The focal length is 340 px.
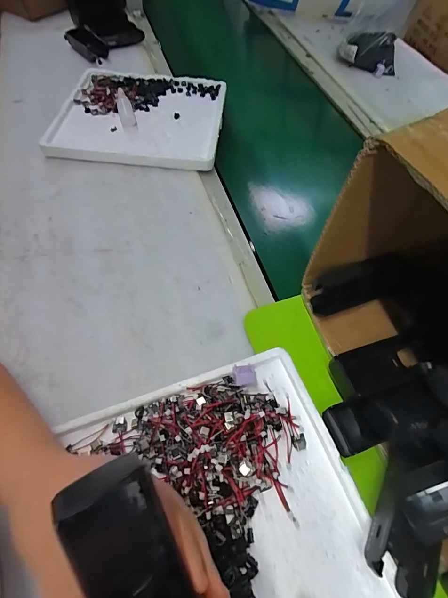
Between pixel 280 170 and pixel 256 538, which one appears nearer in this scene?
pixel 256 538

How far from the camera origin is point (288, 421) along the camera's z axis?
0.324 m

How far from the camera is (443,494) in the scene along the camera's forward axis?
0.947 ft

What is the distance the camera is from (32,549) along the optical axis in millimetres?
185

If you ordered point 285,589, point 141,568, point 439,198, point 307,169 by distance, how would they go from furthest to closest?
point 307,169, point 285,589, point 439,198, point 141,568

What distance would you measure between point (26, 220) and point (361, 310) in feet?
1.465

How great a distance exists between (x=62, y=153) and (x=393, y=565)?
64.3cm

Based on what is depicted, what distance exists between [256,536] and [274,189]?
155.1cm

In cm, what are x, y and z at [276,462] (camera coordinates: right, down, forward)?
(4.6, 14.4, 30.4)

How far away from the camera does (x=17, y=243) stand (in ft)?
1.474

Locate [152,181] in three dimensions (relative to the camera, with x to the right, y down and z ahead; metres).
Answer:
(-0.112, -0.186, 0.542)

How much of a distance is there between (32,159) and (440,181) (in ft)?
1.881

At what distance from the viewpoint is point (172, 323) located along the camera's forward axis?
40.3 cm

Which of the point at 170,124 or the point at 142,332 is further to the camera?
the point at 170,124

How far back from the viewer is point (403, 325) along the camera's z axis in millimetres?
370

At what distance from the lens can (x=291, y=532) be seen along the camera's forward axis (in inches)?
11.11

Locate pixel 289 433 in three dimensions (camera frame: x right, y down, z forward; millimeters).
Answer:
(60, 125, 319)

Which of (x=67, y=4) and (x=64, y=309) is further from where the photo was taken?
(x=67, y=4)

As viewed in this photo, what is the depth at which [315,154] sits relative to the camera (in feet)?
4.585

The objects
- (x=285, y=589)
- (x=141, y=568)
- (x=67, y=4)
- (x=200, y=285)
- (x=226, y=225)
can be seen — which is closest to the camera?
(x=141, y=568)

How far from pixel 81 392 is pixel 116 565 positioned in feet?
0.662

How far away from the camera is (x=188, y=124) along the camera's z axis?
0.601 metres

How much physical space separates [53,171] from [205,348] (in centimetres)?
38.6
